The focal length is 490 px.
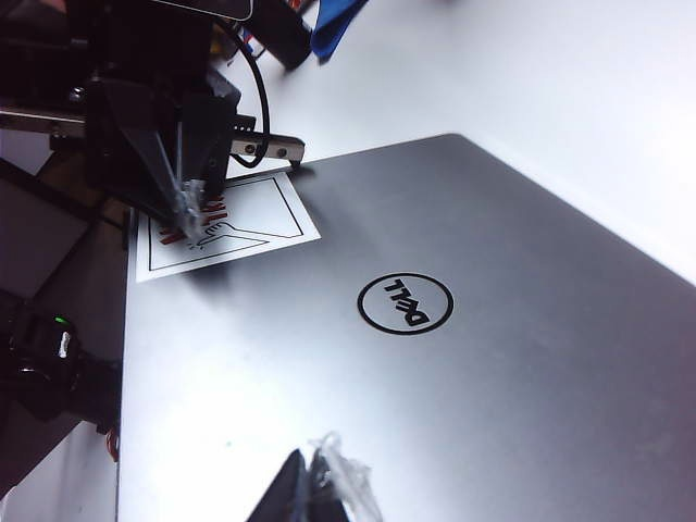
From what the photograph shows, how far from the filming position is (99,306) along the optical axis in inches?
91.34

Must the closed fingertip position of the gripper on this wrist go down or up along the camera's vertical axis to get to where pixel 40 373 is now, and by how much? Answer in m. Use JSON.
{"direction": "down", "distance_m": 0.064}

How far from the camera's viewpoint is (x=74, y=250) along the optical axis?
8.959 ft

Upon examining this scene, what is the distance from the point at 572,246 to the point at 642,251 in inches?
1.21

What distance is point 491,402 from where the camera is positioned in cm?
18.5

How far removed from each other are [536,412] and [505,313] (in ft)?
0.172

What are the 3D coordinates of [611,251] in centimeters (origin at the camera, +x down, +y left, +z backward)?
(-0.4, -12.7, -24.5)

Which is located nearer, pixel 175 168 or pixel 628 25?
pixel 175 168

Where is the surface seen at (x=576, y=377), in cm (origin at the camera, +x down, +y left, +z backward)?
(4.5, -8.5, -19.0)

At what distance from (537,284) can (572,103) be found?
0.482 feet

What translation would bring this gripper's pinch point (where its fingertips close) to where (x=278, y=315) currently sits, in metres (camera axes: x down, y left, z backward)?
(-0.011, 0.026, -0.136)

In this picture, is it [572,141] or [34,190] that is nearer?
[572,141]

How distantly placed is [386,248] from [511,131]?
14.3cm

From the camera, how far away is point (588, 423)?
0.173 meters

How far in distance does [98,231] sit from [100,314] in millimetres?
751

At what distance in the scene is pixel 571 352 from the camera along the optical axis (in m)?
0.200

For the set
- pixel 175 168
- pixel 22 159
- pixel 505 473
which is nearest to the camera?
pixel 505 473

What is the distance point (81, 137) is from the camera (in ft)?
0.834

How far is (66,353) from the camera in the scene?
18.23 inches

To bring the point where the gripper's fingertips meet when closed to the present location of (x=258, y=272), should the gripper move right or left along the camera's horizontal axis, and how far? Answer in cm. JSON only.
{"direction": "left", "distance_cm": 4.1}

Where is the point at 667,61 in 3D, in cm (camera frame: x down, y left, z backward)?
(-11.3, -17.9, -28.3)

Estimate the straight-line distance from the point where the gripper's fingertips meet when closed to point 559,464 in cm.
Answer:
10.5

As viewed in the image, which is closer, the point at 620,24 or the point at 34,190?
the point at 620,24

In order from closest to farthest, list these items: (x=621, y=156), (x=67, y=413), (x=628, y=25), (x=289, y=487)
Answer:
(x=289, y=487) → (x=621, y=156) → (x=628, y=25) → (x=67, y=413)

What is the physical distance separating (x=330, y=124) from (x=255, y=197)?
0.839ft

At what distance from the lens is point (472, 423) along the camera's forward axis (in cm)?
17.8

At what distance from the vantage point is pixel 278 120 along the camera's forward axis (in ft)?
2.123
